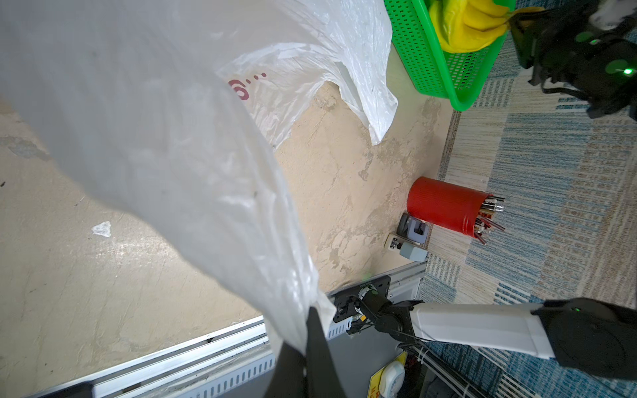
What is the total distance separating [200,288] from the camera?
0.327 meters

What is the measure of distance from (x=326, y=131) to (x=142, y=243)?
30.6 centimetres

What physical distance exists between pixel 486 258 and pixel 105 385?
840 mm

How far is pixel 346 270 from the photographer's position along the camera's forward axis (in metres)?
0.508

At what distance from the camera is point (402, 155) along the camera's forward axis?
525mm

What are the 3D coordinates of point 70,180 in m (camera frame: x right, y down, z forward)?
(-0.241, -0.012, 0.225)

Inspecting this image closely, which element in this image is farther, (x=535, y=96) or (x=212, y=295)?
(x=535, y=96)

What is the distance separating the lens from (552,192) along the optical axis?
1.701ft

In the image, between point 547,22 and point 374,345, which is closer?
point 547,22

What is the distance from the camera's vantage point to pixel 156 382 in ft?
1.067

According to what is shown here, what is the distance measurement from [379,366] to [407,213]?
494 mm

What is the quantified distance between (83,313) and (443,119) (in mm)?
765

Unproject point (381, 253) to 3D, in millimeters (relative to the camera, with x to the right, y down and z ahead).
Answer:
(188, 145, 574)

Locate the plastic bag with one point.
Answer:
(154, 121)

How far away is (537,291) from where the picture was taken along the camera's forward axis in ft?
1.766

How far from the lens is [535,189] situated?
0.543 m

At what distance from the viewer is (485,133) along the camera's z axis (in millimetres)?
629

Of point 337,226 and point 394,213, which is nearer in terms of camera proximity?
point 337,226
